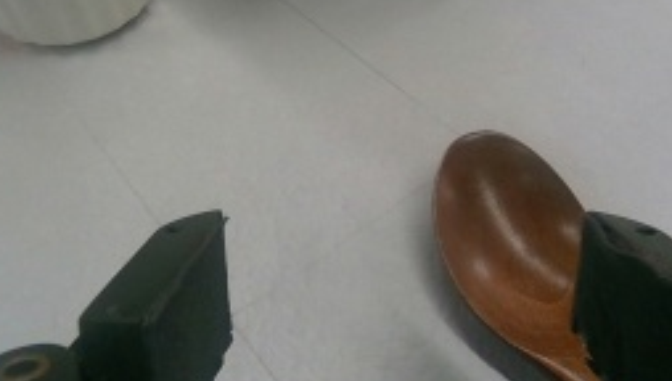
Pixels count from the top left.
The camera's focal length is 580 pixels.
Prompt: Check which of point <533, 329> and point <234, 11> is farther from the camera.
Response: Looks like point <234, 11>.

Prompt: In this picture, how far from the camera is point <30, 186>? Answer in cm.
Response: I'd estimate 18.1 cm.

Prompt: Along the viewing direction, how far away is point <260, 191>? Answer in cm.
Response: Around 17.6 cm.

Prompt: Tell me the distance from the viewpoint to point <607, 109>. Answer in cm.
Response: Maybe 19.3 cm.

Prompt: Is point <451, 342> more in the foreground than point <588, 297>?
Response: no

